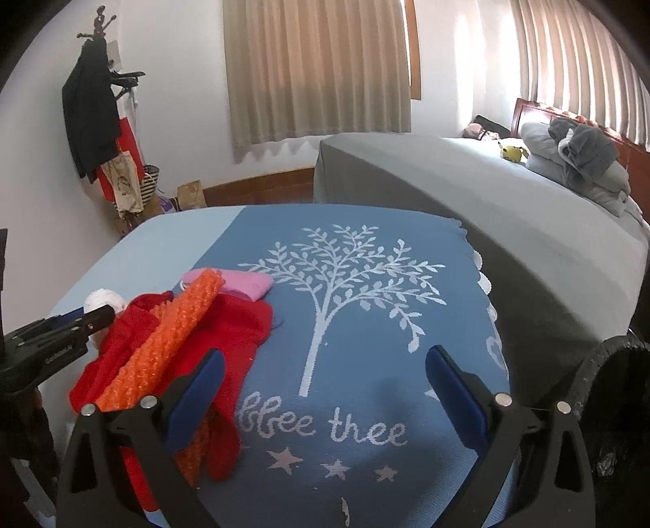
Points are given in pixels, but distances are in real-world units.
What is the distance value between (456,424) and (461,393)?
13 millimetres

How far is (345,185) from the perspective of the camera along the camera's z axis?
1.218 meters

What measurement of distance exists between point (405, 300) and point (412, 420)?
10.6 centimetres

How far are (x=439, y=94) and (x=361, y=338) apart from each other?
2775 millimetres

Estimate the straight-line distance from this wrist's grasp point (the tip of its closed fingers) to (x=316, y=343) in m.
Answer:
0.051

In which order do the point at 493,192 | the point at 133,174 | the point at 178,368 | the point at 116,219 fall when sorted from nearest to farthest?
the point at 178,368 < the point at 493,192 < the point at 133,174 < the point at 116,219

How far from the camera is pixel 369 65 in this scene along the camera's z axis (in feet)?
4.892

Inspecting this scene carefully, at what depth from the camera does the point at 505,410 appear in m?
0.056

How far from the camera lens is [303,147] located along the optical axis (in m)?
1.889

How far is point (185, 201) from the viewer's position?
1752 mm

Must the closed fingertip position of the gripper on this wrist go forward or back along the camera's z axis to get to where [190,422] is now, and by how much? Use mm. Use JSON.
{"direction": "back", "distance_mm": 59}

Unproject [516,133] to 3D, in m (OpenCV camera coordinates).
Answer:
(1.933, -1.456, 1.657)

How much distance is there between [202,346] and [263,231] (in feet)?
0.644

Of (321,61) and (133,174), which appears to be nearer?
(133,174)

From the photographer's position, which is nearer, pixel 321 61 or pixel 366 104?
pixel 321 61

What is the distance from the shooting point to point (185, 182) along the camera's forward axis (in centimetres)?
176.5

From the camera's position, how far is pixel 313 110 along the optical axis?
1.660 meters

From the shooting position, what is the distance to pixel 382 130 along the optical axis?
1.888 meters

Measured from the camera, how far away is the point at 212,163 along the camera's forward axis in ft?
5.751

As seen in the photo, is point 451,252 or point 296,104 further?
point 296,104

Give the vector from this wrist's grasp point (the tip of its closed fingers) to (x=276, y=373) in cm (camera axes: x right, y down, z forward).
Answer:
(-3.5, 2.9, 3.0)

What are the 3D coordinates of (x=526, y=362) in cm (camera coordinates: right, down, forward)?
(38.8, 16.7, 34.7)

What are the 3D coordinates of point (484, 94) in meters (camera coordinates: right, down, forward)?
(1.861, -2.149, 1.885)

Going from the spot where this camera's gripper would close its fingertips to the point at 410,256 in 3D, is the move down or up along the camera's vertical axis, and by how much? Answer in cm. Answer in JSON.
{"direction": "up", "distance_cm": 5.8}

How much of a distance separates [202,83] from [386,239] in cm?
202.5

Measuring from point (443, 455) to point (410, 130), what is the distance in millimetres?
2427

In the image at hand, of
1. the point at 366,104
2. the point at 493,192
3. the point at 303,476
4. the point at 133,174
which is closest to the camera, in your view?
the point at 303,476
